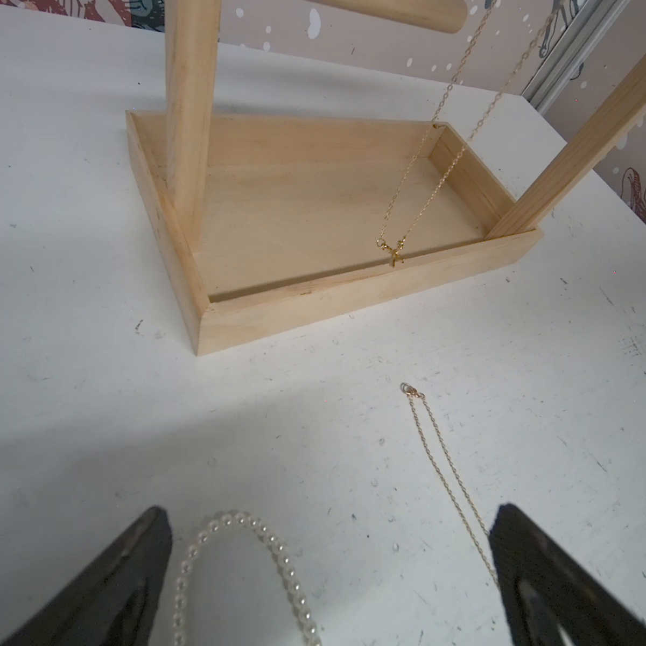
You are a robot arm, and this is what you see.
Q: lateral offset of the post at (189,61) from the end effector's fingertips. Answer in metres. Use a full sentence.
The side offset from the fingertips to the post at (189,61) works out to 0.053 metres to the left.

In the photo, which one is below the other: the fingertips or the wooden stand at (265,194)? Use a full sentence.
The fingertips appear below the wooden stand at (265,194) in the photo.

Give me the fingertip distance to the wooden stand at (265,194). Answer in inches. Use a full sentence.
Distance from the claw tips to the wooden stand at (265,194) is estimated at 9.2 inches.

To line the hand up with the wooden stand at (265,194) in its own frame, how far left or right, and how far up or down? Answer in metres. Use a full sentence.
To line the gripper up with the wooden stand at (265,194) in its own frame, it should move 0.049 metres to the left and 0.040 metres up.

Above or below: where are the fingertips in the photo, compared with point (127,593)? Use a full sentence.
In the photo, the fingertips are above point (127,593).

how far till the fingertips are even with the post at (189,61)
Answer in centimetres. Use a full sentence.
In the pointing direction, the distance still to close between the jaws and the post at (189,61) is 10.2 centimetres.

